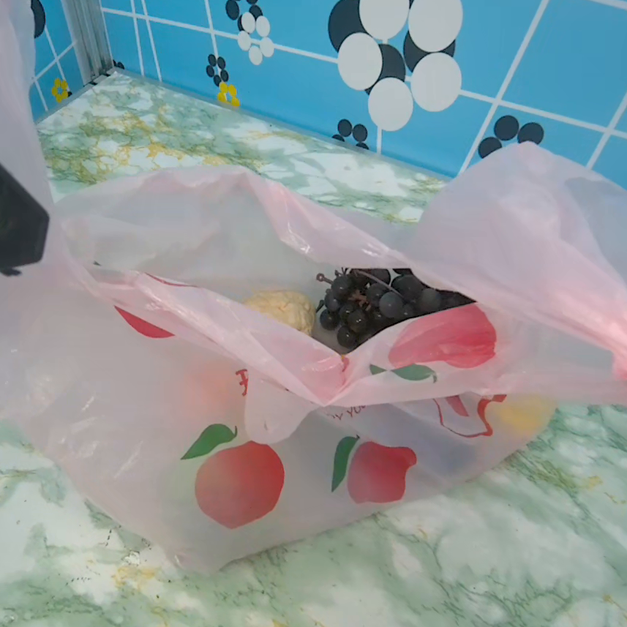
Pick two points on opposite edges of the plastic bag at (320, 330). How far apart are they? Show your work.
True size ~ 21.9 cm
Edge pixels: (272, 182), (378, 508)
Apparent size = sqrt((378 - 272)**2 + (508 - 182)**2) = 343 px
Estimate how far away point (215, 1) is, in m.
0.623
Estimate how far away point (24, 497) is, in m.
0.368
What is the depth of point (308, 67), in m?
0.611
